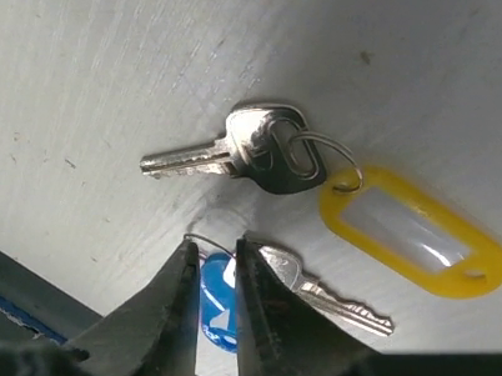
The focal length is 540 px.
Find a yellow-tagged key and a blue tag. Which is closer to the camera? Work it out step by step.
Yellow-tagged key: at (383, 216), depth ≈ 12.5 cm
Blue tag: at (217, 266), depth ≈ 16.3 cm
Depths: 12.5 < 16.3
Answer: yellow-tagged key
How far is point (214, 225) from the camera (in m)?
0.156
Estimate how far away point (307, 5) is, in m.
0.098
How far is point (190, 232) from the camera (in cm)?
16.3
